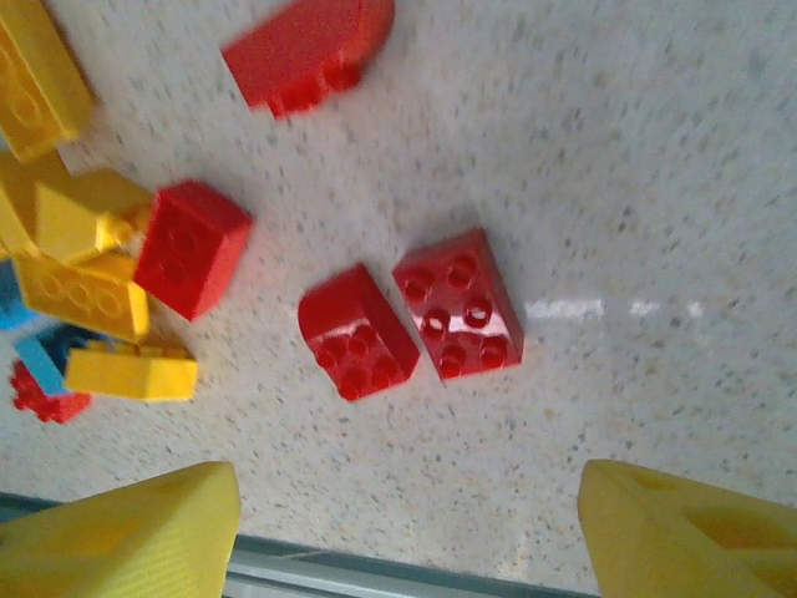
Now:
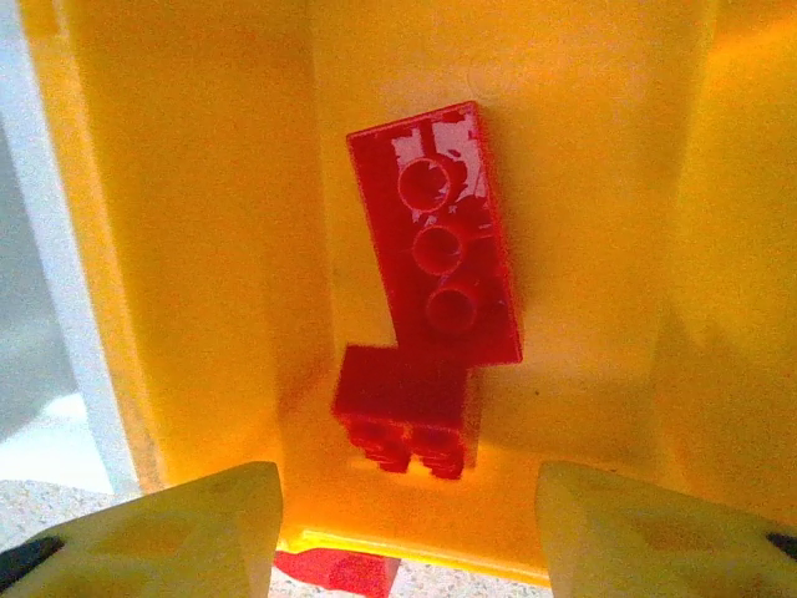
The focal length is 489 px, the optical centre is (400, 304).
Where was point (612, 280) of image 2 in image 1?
out of view
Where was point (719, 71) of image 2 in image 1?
out of view
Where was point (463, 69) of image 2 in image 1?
out of view
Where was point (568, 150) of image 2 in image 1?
out of view
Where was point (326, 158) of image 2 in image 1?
out of view
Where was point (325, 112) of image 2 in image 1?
out of view
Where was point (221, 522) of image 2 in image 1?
on the gripper
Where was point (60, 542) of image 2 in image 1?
on the gripper
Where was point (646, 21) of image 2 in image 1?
out of view
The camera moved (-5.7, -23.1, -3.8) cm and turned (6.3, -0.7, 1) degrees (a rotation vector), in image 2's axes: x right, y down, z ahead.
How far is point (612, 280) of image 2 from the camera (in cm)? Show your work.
In image 1: out of view, so can't triangulate
Depth ≈ 13.2 cm
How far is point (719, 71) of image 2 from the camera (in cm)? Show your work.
In image 1: out of view, so can't triangulate
Depth ≈ 10.5 cm
